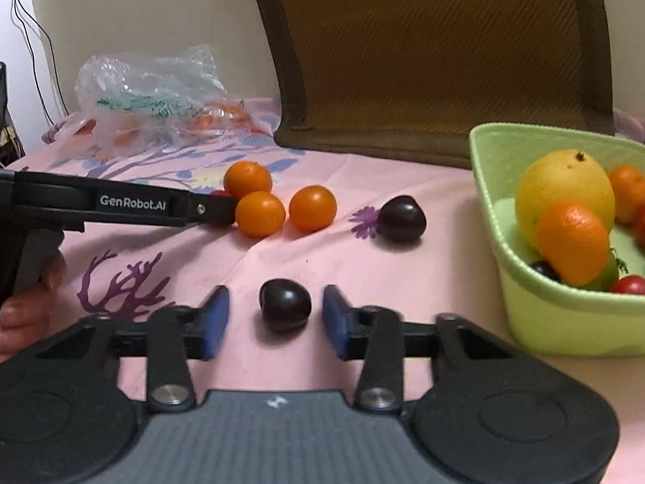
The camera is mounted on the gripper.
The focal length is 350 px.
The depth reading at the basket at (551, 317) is 0.091 meters.
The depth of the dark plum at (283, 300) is 0.153 meters.
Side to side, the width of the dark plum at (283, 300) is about 0.023 meters.
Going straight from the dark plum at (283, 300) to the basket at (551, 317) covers 0.112 meters.
